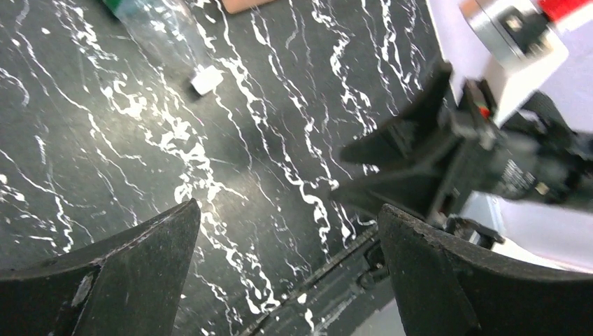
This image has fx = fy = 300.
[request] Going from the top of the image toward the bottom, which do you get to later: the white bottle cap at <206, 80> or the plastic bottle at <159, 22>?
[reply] The white bottle cap
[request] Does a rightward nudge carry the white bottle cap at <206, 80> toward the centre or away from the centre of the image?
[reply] Toward the centre
